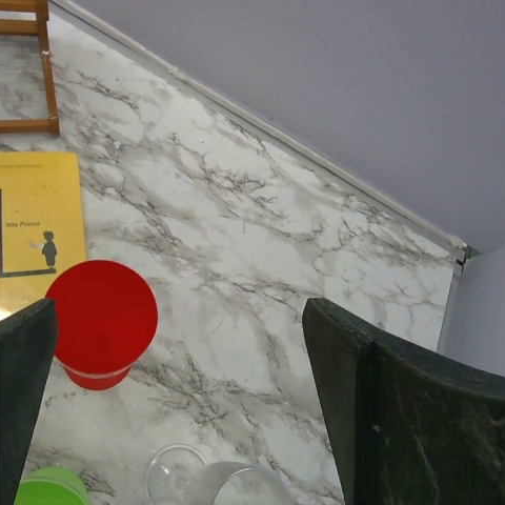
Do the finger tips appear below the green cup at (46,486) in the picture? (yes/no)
no
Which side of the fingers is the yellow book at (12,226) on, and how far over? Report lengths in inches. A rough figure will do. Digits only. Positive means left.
8
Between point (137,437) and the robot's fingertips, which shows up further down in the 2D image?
point (137,437)
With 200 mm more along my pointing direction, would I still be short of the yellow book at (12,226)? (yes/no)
yes
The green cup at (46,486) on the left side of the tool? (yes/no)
yes
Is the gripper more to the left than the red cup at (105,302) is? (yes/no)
no
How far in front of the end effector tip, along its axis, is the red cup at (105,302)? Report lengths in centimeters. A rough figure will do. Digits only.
8
